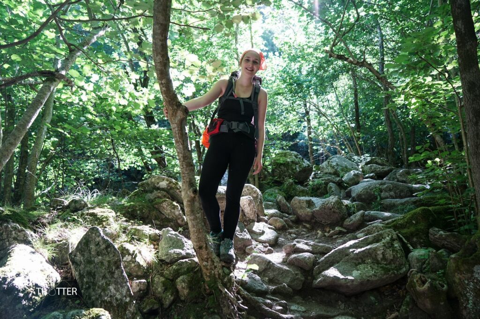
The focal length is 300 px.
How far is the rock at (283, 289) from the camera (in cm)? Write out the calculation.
Opposite edges: (271, 289), (293, 294)
True size ≈ 29.8 cm
Size in the image = √((293 - 271)² + (294 - 289)²) = 23 px
Distance = focal length · true size / size in the image = 300 · 29.8 / 23 = 388.7 cm
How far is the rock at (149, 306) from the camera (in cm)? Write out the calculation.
Opposite edges: (140, 305), (160, 305)
True size ≈ 22.1 cm
Size in the image = 160 - 140 = 20 px
Distance = focal length · true size / size in the image = 300 · 22.1 / 20 = 331.5 cm
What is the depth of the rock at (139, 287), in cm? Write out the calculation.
Opposite edges: (130, 286), (147, 286)
True size ≈ 20.7 cm
Size in the image = 147 - 130 = 17 px
Distance = focal length · true size / size in the image = 300 · 20.7 / 17 = 365.3 cm
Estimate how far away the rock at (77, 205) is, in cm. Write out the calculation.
Opposite edges: (68, 208), (86, 202)
True size ≈ 32.7 cm
Size in the image = √((86 - 68)² + (208 - 202)²) = 19 px
Distance = focal length · true size / size in the image = 300 · 32.7 / 19 = 516.3 cm
